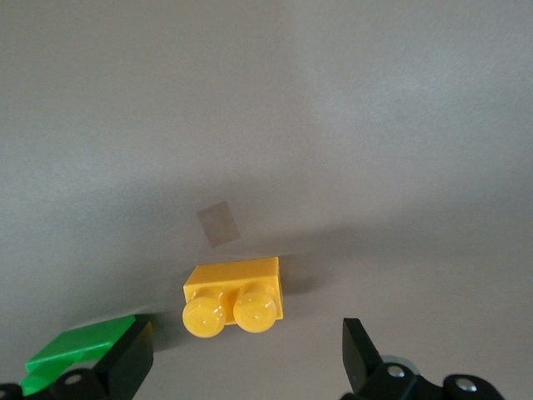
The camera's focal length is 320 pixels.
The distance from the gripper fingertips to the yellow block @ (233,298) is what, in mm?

46 millimeters

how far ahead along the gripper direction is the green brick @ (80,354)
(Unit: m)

0.052 meters

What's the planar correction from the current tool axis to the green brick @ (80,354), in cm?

Left by 12.0 centimeters / down by 4.7 centimeters

